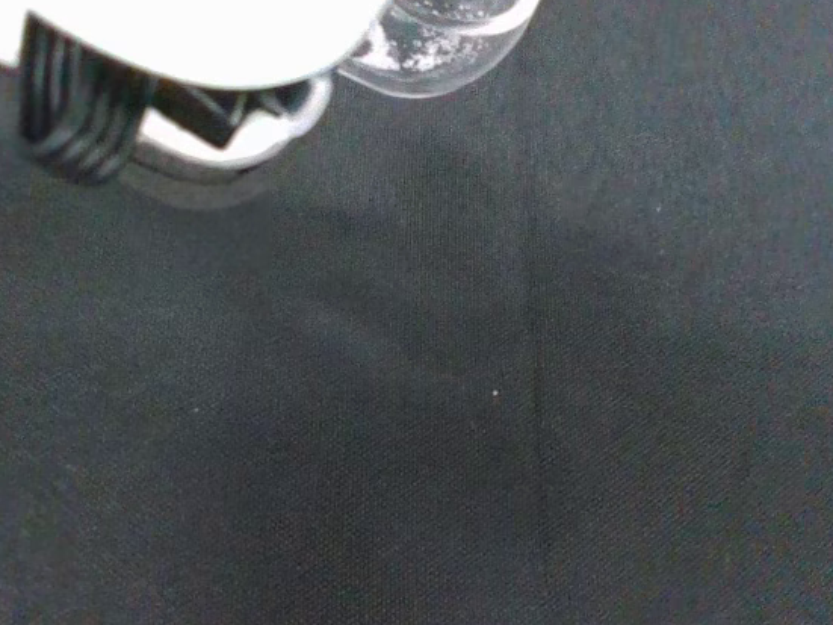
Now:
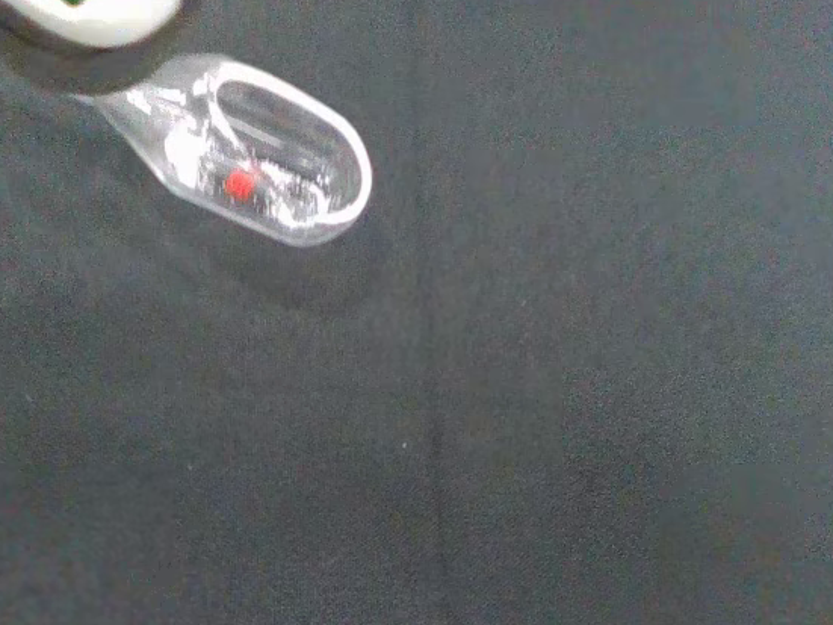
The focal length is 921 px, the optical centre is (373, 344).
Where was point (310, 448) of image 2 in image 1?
[359, 389]
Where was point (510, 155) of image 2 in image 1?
[640, 3]
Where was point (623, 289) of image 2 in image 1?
[786, 193]
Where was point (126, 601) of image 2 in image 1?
[93, 594]
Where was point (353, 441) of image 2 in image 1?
[417, 381]
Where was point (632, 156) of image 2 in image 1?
[799, 17]
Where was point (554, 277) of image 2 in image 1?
[694, 171]
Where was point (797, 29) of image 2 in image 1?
out of view
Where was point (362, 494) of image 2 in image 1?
[427, 455]
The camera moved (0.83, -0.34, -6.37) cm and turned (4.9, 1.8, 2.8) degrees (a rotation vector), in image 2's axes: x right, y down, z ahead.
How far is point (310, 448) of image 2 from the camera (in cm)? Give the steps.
Same point in image 1: (359, 389)
Lens distortion: small
Without the rotation = (359, 389) rotated by (-4.9, -1.8, -2.8) degrees = (334, 470)
Disparity in x = 334 - 310 = 24 px
Pixels from centre = 334 - 373 = -39 px
Depth = (focal length * move right - pixels from centre * move ahead) / disparity = (921 * 0.83 - (-39) * (-6.37)) / 24 = (764.43 - 248.43) / 24 = 516 / 24 = 21.5 cm
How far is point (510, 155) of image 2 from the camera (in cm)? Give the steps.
Same point in image 1: (640, 3)
Lens distortion: small
Without the rotation = (640, 3) rotated by (-4.9, -1.8, -2.8) degrees = (588, 81)
Disparity in x = 588 - 510 = 78 px
Pixels from centre = 588 - 373 = 215 px
Depth = (focal length * move right - pixels from centre * move ahead) / disparity = (921 * 0.83 - 215 * (-6.37)) / 78 = (764.43 - (-1369.55)) / 78 = 2133.98 / 78 = 27.4 cm
